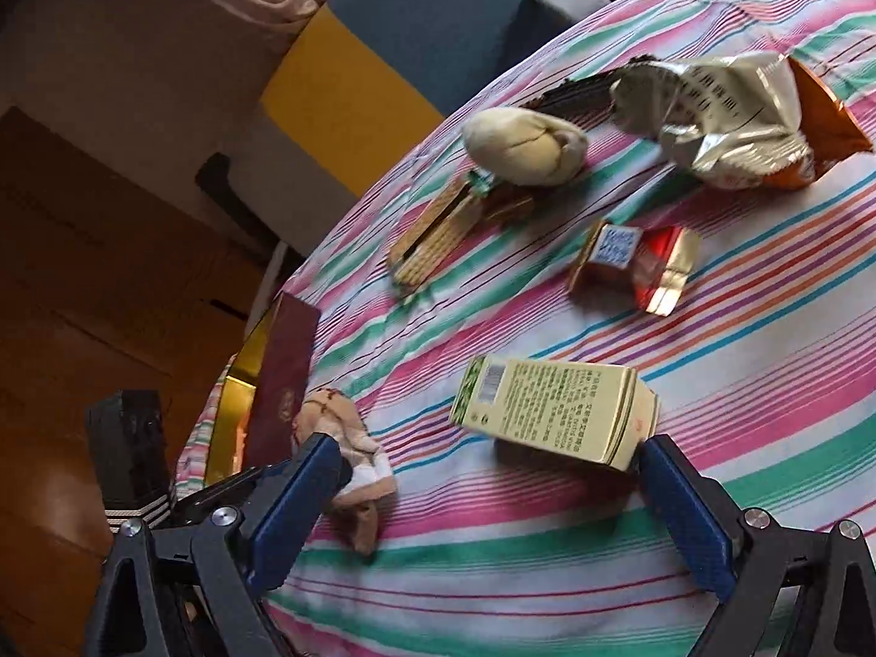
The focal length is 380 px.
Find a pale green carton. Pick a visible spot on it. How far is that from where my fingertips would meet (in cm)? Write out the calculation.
Where the fingertips would meet: pixel (490, 431), depth ≈ 12.9 cm
Pale green carton: pixel (551, 410), depth ≈ 11.8 cm
Ahead = object depth − fingertip depth = 11.8 − 12.9 = -1.1 cm
Right of the fingertips ≈ 1.9 cm
Down from the fingertips ≈ -1.0 cm
Straight-line distance = √(ahead² + right² + down²) = √((-1.1)² + 1.9² + (-1.0)²) = 2.4 cm
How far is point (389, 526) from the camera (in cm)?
18.5
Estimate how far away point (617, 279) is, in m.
0.146
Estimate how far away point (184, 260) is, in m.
1.299
